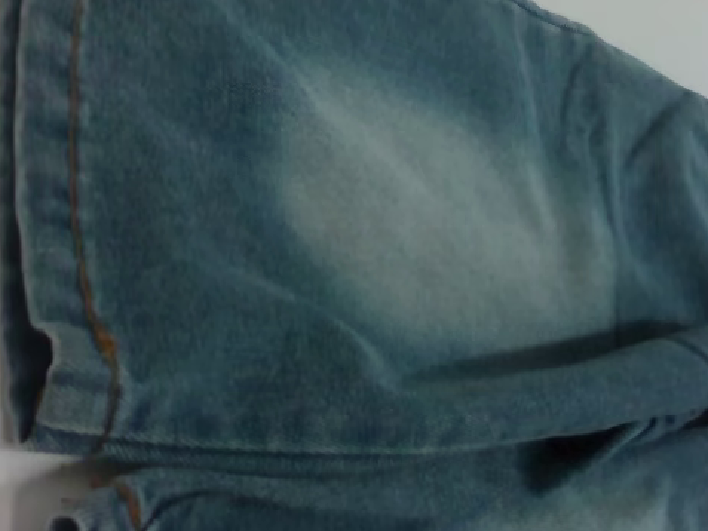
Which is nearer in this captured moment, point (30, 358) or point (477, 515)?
point (30, 358)

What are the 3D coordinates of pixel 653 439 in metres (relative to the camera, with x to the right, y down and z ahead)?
(0.110, 0.064, 0.338)

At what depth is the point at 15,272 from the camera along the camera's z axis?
204mm

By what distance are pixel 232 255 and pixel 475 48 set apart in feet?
0.564

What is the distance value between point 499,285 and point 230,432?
14.9 cm

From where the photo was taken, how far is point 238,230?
248 millimetres

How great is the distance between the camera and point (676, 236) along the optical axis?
1.444 feet

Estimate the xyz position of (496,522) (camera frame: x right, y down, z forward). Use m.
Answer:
(0.045, 0.081, 0.284)

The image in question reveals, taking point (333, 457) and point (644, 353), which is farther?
point (644, 353)

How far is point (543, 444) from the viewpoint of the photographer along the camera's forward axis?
29.7 cm

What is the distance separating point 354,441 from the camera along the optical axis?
23.3 centimetres

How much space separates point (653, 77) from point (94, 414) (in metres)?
0.359

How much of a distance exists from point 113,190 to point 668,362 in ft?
0.677

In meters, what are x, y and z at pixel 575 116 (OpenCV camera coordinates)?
(0.097, -0.065, 0.407)

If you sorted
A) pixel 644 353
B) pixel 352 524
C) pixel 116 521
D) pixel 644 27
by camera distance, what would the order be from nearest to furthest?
1. pixel 116 521
2. pixel 352 524
3. pixel 644 353
4. pixel 644 27

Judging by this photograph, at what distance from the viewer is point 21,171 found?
0.211m

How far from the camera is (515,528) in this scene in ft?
0.947

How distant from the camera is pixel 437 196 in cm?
32.4

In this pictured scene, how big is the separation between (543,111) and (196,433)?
0.784ft

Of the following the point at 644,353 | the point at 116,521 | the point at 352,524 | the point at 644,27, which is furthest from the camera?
the point at 644,27

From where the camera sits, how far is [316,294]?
26.4cm

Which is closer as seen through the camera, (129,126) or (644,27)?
(129,126)

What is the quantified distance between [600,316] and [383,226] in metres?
0.122
